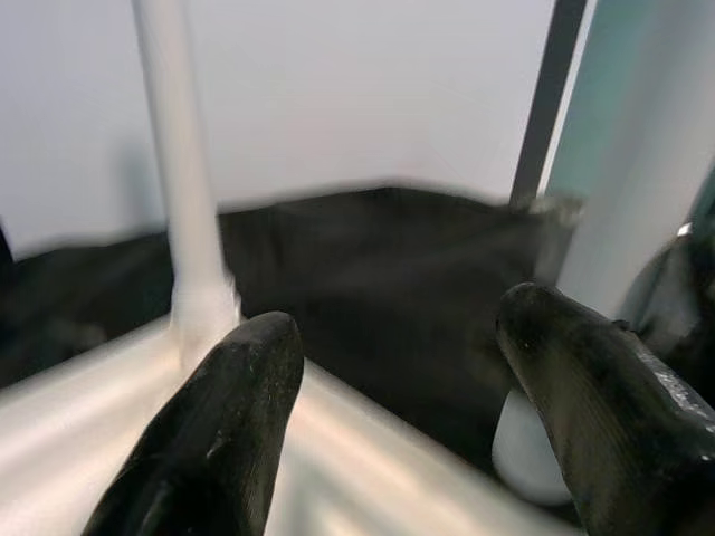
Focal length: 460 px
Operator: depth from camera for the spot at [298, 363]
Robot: 99 millimeters
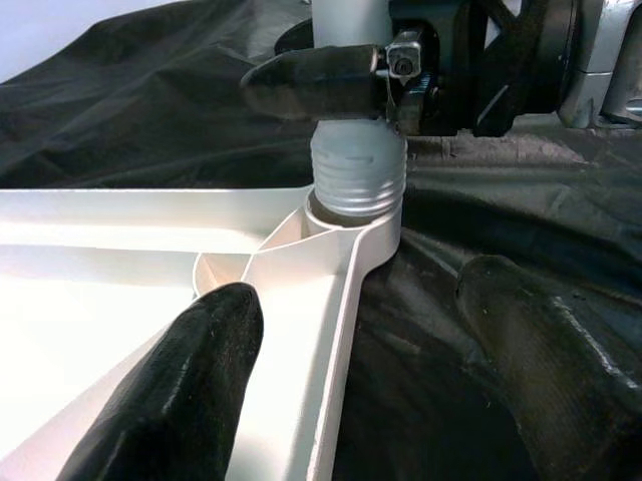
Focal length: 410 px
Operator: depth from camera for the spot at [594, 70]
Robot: 142 millimeters
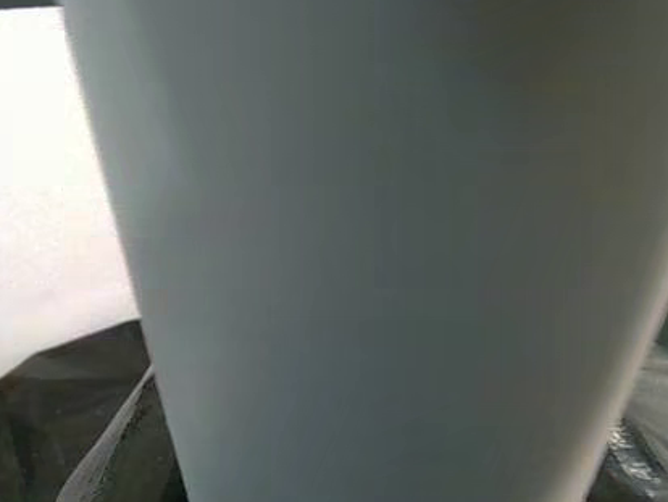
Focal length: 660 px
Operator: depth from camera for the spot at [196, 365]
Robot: 60 millimeters
